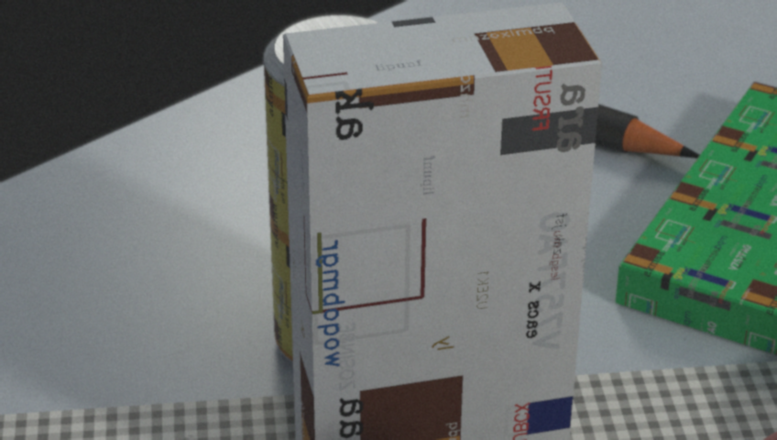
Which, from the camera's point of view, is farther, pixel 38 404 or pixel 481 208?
pixel 38 404

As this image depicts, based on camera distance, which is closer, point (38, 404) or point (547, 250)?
point (547, 250)

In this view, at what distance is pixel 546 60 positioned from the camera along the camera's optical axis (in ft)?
1.80

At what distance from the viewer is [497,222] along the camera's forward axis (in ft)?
1.89

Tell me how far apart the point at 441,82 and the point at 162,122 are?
330 millimetres

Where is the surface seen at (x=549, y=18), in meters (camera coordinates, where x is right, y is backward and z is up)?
(0.051, -0.571, 0.064)

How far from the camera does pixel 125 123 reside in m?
2.00

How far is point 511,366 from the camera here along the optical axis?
24.13 inches

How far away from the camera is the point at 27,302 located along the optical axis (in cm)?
73.6

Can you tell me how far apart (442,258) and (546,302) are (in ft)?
0.14

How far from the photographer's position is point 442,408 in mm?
616

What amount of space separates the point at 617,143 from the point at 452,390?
0.790ft

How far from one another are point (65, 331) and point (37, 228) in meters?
0.07

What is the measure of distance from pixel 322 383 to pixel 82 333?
0.16m

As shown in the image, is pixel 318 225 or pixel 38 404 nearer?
pixel 318 225

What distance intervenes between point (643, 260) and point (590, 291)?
0.03 m

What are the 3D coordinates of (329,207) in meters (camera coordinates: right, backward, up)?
(-0.018, -0.557, 0.004)

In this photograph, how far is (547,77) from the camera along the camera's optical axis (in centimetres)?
54.8

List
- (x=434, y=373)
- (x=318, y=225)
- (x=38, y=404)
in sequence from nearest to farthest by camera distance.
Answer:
(x=318, y=225) → (x=434, y=373) → (x=38, y=404)

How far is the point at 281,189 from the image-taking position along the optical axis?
2.146ft

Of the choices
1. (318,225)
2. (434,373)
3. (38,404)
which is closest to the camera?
(318,225)

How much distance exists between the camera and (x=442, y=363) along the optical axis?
0.60 m

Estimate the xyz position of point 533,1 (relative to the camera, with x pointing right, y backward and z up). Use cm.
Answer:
(7.6, -94.5, 11.4)
